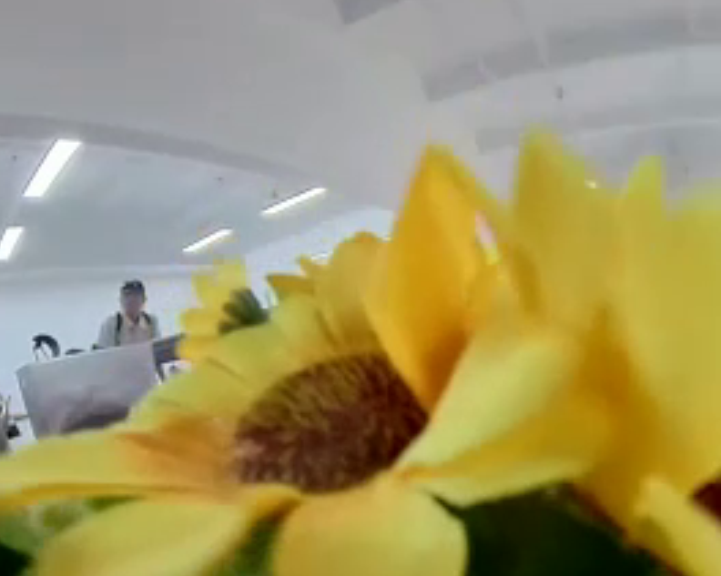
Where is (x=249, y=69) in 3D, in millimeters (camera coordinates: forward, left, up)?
(2978, 794, 1519)

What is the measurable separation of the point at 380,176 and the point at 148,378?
339.5cm

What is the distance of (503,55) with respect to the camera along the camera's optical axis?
413.2 cm

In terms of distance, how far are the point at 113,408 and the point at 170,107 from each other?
1.97m

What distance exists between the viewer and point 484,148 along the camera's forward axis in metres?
5.84

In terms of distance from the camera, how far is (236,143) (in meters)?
2.85

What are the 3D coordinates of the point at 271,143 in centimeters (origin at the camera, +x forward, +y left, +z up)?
(310.5, 63.6, 102.6)

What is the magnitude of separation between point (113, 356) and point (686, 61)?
5.29m

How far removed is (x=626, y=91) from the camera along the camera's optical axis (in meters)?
4.21

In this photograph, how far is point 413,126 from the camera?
15.626 feet

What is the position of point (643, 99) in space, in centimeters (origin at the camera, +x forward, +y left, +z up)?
(426.6, -310.9, 248.1)

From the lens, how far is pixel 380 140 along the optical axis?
13.924ft

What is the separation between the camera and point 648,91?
4113 mm

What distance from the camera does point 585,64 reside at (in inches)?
156.08

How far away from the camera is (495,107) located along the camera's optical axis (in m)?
4.94
